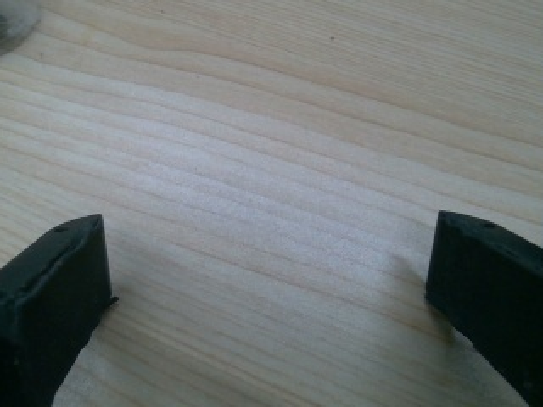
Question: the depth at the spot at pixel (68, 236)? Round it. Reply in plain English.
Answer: 7cm.

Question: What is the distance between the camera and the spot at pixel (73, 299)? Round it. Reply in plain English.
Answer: Roughly 7cm from the viewpoint.

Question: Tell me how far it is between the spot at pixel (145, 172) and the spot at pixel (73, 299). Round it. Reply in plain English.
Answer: I get 6cm.

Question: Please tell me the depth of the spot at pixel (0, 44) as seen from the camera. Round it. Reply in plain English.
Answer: About 14cm from the camera.

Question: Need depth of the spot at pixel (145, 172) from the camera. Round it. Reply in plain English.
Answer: 11cm from the camera.

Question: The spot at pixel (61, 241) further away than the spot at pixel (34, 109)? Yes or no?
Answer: no

